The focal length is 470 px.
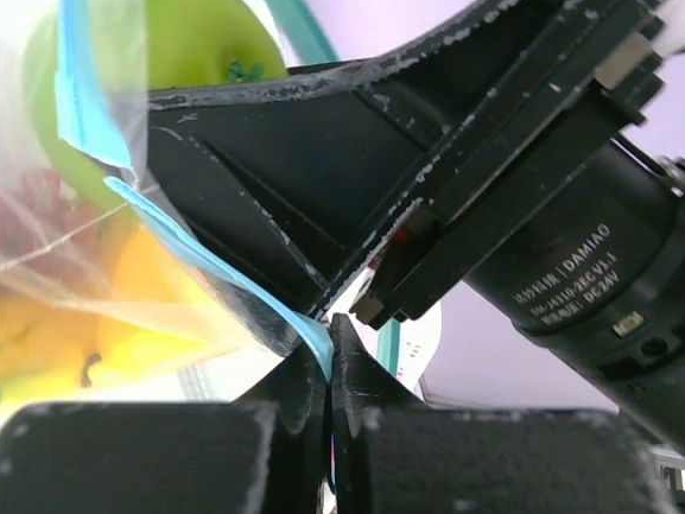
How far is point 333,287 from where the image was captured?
0.362 ft

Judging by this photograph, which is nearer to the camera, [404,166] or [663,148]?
[404,166]

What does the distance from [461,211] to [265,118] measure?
0.047m

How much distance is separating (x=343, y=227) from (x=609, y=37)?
0.061m

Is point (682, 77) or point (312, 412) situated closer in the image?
point (312, 412)

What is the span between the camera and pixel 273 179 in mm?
104

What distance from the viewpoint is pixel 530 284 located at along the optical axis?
0.409 ft

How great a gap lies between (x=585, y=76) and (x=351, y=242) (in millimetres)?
55

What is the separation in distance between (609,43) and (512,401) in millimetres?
768

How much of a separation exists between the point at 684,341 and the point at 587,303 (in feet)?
0.092

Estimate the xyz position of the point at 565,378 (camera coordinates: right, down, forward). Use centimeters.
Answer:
(33.4, 18.1, 69.1)

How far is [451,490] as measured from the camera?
30mm

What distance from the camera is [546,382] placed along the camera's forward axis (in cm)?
71.0

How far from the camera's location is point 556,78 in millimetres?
86

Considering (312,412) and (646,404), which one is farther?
(646,404)

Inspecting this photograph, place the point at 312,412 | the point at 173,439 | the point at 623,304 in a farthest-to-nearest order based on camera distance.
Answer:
the point at 623,304 → the point at 312,412 → the point at 173,439

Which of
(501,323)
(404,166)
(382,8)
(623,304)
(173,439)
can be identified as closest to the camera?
(173,439)

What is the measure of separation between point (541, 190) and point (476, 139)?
0.90 inches

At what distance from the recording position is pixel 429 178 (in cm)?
9.6

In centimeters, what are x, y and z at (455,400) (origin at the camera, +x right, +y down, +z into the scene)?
(20.0, 25.4, 82.1)

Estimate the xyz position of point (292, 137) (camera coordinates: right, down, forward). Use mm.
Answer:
(-11, -26, 100)

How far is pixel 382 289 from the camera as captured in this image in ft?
0.394

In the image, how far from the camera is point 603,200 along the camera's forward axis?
0.374 ft
